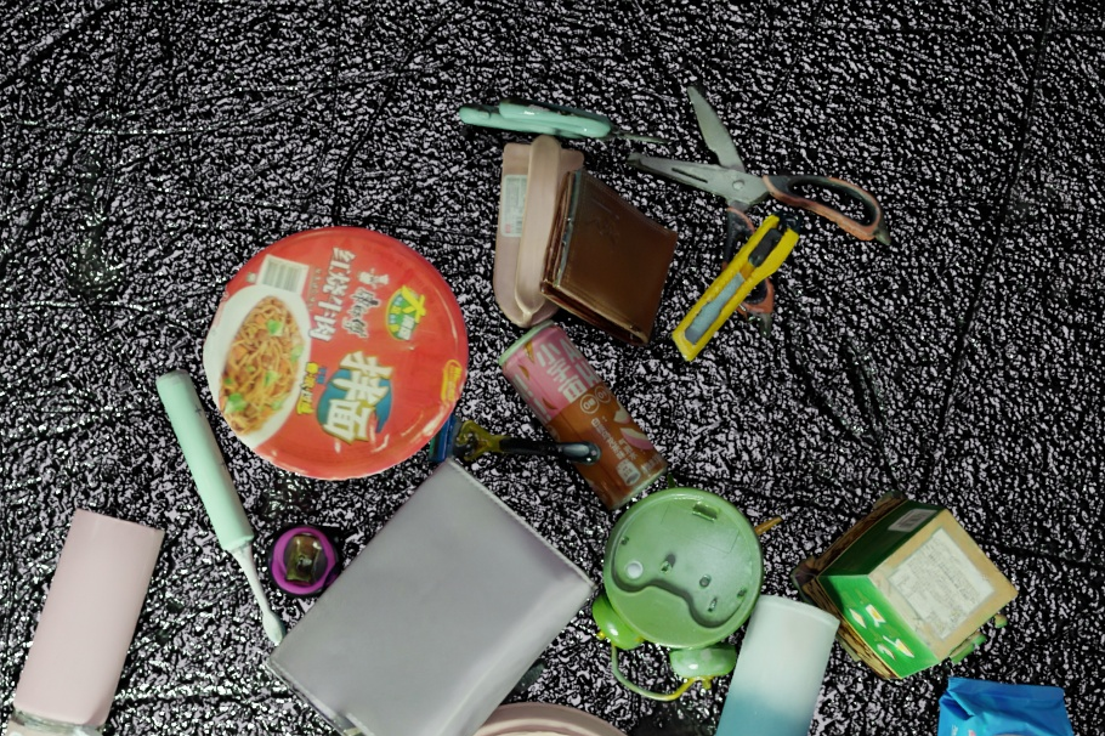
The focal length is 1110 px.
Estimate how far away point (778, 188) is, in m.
0.90
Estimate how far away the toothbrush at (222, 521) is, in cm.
84.6
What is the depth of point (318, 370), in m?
0.82
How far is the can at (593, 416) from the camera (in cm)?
85.4
